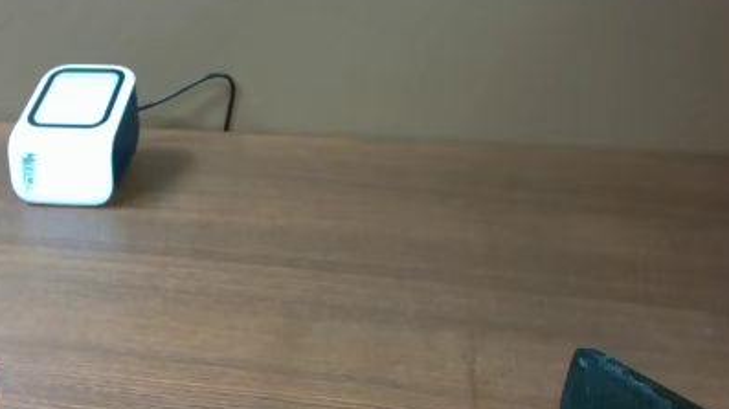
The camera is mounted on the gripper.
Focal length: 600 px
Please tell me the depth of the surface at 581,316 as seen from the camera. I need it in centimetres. 40.5 cm.
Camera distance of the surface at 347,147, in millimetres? 603 mm.
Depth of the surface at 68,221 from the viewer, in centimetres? 45.4 cm.
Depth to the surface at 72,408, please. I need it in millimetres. 303 mm.
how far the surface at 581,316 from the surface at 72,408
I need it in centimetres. 30.8 cm.
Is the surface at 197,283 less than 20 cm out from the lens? No.
